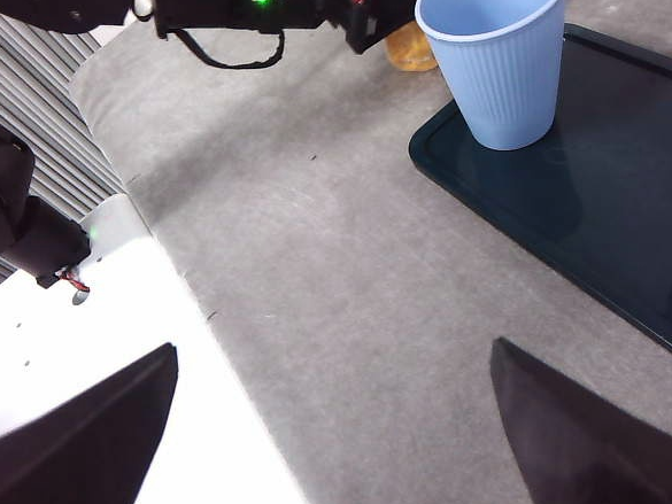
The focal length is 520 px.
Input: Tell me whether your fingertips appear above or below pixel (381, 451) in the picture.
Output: above
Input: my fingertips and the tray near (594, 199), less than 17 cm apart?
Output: nope
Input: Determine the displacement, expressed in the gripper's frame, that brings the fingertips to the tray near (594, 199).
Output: right: 15.5 cm, then down: 2.2 cm, then forward: 19.3 cm
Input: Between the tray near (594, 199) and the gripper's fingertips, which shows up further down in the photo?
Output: the gripper's fingertips
